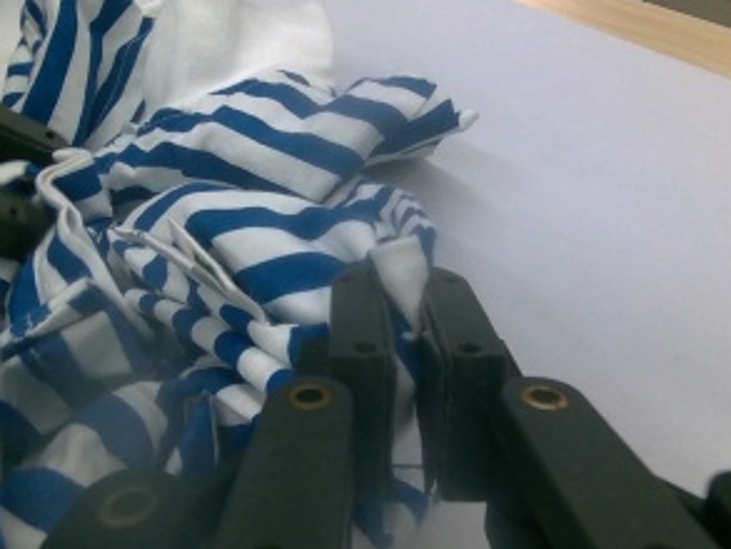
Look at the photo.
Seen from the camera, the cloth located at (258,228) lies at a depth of 12.5 cm.
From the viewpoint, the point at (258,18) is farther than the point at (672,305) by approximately 3.7 cm.
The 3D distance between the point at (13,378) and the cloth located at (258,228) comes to 5.9 cm.
